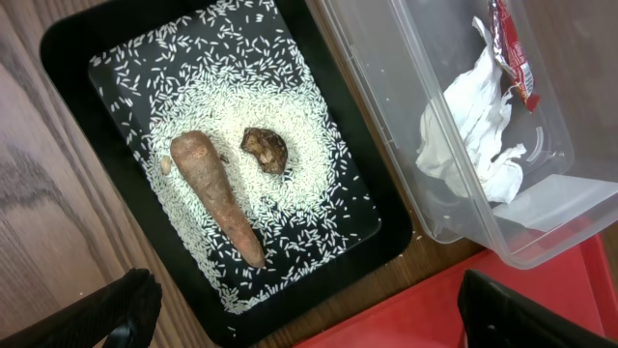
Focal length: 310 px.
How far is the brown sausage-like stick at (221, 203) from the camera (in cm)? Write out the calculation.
Real size ≈ 12.3 cm
Edges: (183, 133), (255, 267)
Size in the image = √((255 - 183)² + (267 - 133)²) = 152 px
Distance from the camera = focal length × real size / size in the image = 310 × 12.3 / 152 = 25.1 cm
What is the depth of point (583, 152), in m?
0.317
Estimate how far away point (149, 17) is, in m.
0.245
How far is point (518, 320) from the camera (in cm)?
6.9
